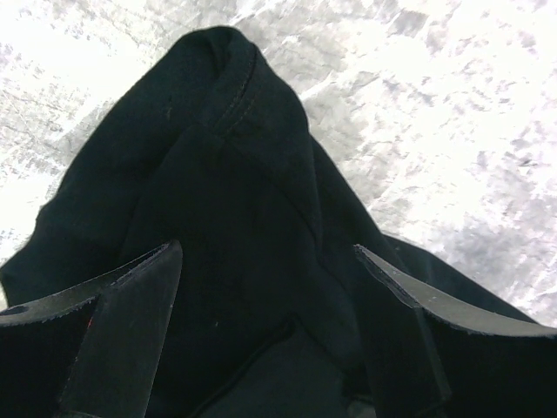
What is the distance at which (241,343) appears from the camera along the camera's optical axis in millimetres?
177

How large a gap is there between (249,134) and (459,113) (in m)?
0.142

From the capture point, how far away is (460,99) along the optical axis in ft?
0.692

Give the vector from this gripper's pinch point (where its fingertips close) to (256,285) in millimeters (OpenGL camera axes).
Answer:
(-5, -20, -25)

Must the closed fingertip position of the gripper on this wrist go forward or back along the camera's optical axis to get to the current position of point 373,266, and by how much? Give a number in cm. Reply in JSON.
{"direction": "back", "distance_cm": 3.5}

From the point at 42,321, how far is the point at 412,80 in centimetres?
20.2

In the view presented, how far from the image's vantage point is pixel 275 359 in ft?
0.609

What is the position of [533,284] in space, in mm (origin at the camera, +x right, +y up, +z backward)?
(222, -63, -291)

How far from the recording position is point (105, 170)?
0.449 feet

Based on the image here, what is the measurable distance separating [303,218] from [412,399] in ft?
0.342

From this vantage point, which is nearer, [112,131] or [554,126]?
[112,131]

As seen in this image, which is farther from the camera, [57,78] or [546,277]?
[546,277]

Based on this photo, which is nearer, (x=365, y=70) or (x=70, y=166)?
(x=70, y=166)

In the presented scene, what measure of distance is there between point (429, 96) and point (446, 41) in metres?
0.032

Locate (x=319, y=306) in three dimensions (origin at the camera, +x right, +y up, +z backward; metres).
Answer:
(0.024, -0.054, -0.192)

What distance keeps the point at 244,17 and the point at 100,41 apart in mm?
61

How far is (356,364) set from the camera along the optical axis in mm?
211

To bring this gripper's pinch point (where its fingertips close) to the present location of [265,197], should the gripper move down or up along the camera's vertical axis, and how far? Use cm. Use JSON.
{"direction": "up", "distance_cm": 2.5}

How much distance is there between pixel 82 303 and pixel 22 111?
0.091 metres

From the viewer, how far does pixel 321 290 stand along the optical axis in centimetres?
18.9

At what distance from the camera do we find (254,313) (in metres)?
0.177

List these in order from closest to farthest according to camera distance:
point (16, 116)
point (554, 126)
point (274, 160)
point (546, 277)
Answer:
1. point (16, 116)
2. point (274, 160)
3. point (554, 126)
4. point (546, 277)

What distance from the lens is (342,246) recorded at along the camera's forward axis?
19.1 centimetres

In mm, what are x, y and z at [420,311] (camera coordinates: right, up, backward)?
(33, -23, -78)

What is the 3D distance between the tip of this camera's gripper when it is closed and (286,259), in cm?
3.1

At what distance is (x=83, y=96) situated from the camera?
13.3cm

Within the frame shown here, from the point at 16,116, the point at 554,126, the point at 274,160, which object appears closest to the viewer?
the point at 16,116
